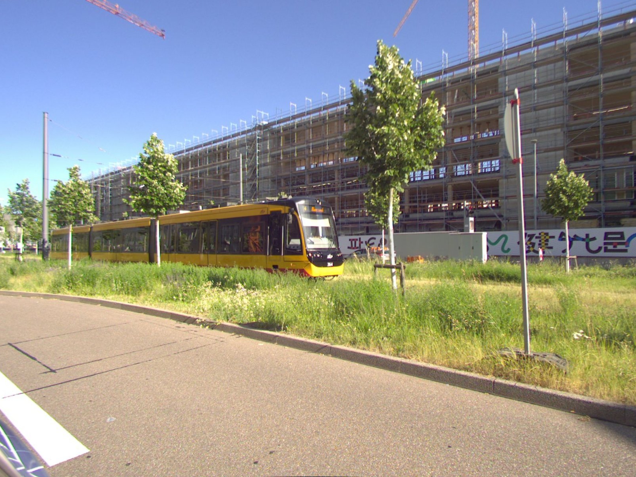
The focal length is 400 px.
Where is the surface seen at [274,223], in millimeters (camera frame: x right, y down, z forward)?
(-1669, -565, 15299)

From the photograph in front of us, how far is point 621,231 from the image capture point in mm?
27816

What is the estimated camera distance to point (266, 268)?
1589 cm

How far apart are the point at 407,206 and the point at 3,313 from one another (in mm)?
40849

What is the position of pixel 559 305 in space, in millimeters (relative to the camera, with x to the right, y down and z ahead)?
(5724, 1554, 9436)

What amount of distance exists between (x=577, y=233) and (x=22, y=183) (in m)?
40.4

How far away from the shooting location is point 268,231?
1575 centimetres

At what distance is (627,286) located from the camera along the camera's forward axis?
14.1 meters

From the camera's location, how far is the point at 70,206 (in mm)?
20882

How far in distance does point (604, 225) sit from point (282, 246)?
31273 millimetres

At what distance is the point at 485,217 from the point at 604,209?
1022 centimetres

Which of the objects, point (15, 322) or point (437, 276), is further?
point (437, 276)

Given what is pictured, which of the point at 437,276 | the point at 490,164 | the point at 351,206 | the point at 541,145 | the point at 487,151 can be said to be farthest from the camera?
the point at 351,206

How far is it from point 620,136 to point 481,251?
2673 cm

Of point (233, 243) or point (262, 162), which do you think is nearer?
point (233, 243)

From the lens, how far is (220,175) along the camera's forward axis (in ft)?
229

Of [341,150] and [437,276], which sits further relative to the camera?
[437,276]

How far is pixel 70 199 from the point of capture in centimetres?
2092

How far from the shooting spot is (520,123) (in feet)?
13.7

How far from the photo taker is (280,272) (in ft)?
50.9

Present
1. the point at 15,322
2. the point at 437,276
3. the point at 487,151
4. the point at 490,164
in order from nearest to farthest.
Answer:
the point at 15,322 → the point at 437,276 → the point at 490,164 → the point at 487,151

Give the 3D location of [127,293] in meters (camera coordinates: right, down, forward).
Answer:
(-5.35, 1.50, 11.13)

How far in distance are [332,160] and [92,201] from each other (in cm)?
4346
